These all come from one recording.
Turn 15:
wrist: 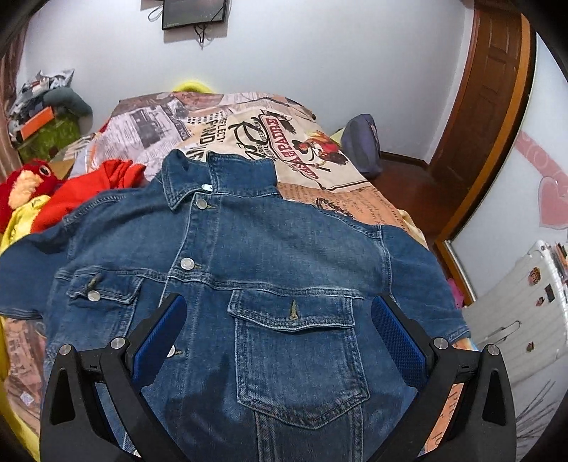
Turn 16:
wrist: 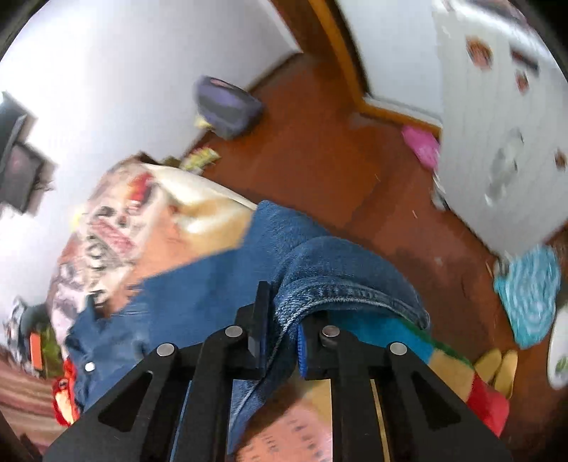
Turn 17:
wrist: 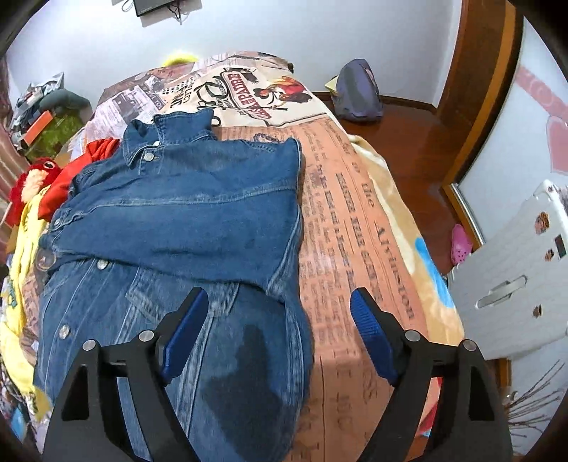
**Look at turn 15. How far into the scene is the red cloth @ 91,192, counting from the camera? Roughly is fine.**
Maybe 0.30 meters.

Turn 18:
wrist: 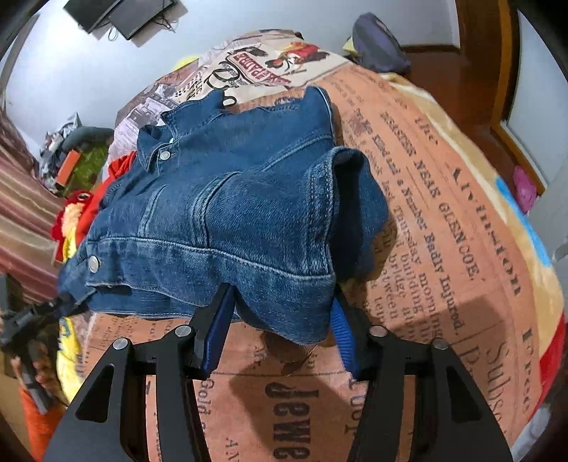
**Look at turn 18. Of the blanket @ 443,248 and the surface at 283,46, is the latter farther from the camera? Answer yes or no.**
yes

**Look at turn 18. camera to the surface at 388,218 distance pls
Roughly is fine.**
Looks like 0.15 meters.

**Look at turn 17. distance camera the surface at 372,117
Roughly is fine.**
Close to 1.18 meters.

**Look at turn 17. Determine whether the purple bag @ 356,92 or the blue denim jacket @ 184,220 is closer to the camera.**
The blue denim jacket is nearer.

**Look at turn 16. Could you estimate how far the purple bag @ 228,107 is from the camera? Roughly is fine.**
It's about 1.11 meters away.

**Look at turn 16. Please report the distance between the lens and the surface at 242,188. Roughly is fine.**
It's 1.03 meters away.

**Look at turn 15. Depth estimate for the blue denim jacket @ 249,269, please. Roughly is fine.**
Roughly 0.24 meters.

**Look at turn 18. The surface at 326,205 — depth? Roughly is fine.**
0.09 meters or so.

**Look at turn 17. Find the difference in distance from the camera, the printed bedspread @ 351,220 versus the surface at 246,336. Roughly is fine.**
Roughly 0.09 meters.

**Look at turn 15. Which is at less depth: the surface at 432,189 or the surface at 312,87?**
The surface at 312,87 is closer to the camera.

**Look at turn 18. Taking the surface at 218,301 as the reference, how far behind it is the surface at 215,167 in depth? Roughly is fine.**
Roughly 0.14 meters farther from the camera.

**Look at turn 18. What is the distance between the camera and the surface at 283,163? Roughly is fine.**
Roughly 0.18 meters from the viewpoint.

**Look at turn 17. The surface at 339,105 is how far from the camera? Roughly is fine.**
1.21 meters, roughly.

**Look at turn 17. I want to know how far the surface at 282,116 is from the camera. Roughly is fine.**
Roughly 0.43 meters from the viewpoint.

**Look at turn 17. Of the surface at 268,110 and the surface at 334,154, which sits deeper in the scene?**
The more distant is the surface at 268,110.

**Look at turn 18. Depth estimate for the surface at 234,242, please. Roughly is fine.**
About 0.10 meters.

